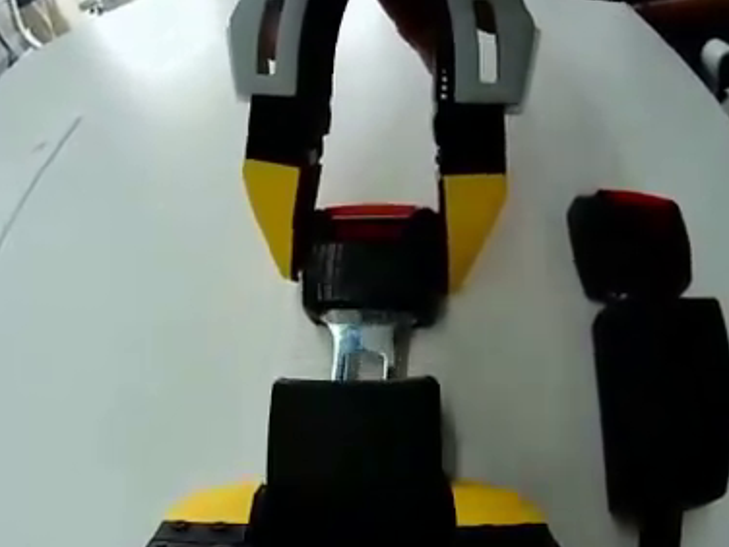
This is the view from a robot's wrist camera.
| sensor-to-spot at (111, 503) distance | 12 cm |
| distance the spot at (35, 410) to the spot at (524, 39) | 26 cm |
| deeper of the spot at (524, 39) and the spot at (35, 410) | the spot at (35, 410) |
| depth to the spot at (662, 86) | 24 cm |
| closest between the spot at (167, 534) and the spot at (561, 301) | the spot at (167, 534) |
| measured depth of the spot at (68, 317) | 17 cm |
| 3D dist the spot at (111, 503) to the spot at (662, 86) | 43 cm |
